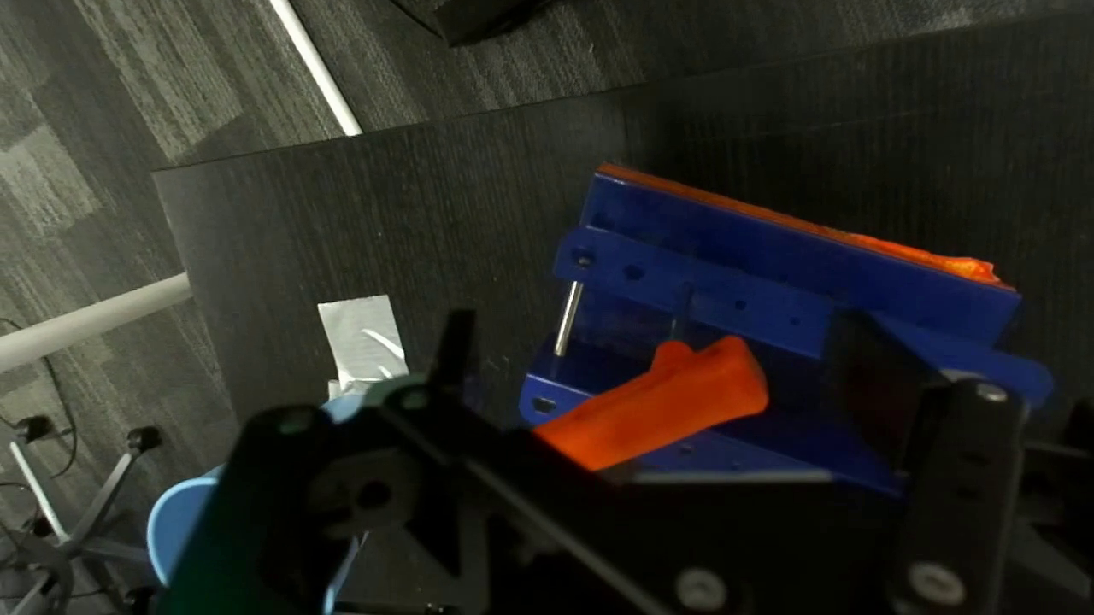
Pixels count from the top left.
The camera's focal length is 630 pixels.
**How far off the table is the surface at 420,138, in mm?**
0

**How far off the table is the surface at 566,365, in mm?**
61

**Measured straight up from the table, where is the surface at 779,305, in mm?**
77

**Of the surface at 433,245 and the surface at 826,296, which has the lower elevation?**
surface at 433,245

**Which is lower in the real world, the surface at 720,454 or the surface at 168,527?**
surface at 720,454

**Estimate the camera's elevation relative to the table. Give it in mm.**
324

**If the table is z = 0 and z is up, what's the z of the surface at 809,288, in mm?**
61

